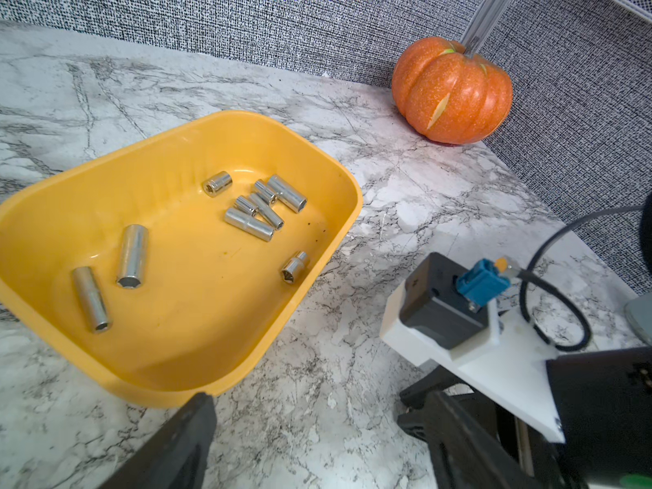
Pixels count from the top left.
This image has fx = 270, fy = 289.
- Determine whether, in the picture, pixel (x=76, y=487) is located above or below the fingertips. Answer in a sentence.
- Pixel (x=76, y=487) appears below the fingertips in the picture.
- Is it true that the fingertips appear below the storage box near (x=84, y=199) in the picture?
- Yes.
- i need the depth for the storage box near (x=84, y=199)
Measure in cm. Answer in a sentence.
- Its depth is about 17.8 cm.
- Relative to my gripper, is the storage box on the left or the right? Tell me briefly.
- Left, I think.
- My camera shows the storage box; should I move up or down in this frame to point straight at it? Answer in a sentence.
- Go up to aim at the storage box.
